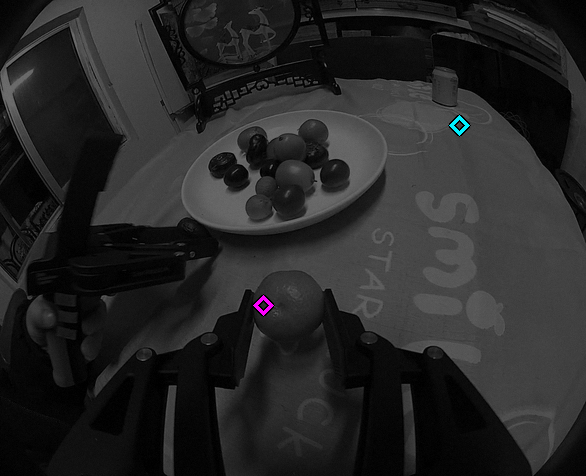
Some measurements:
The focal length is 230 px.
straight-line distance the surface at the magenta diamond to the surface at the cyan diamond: 431 mm
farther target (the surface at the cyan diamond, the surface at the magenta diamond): the surface at the cyan diamond
